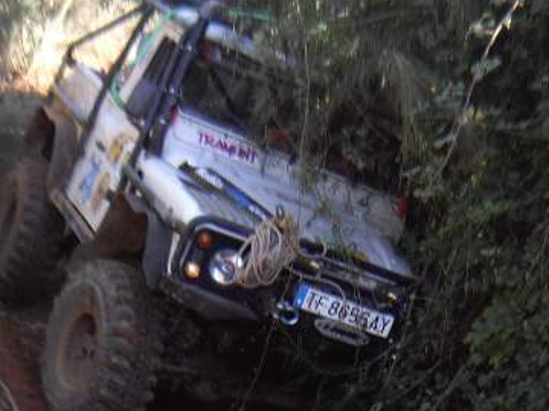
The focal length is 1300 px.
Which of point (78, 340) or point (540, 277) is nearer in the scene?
point (540, 277)

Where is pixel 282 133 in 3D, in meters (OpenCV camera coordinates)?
(0.05, -0.37, 6.76)

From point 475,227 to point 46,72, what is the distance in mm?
6765

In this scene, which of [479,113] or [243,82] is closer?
[479,113]

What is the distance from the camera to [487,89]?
6.00 m

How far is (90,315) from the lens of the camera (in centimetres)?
626

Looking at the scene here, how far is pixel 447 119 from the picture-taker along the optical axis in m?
5.99

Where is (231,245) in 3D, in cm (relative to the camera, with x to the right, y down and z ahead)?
(-19, 18, 565)

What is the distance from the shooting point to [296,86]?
21.9 ft

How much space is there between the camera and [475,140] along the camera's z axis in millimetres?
5787

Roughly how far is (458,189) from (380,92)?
78cm

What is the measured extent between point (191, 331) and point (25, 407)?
2.87 ft

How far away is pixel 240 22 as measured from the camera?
7.11m

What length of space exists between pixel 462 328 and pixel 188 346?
135cm

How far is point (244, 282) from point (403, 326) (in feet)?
2.70

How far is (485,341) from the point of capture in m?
5.44

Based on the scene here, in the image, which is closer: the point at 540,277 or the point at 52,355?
the point at 540,277

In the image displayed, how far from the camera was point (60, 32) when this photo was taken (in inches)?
475

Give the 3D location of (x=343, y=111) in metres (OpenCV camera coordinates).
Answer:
(0.36, -0.48, 6.69)

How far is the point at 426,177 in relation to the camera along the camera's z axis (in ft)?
19.4

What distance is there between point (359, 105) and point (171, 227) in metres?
1.30
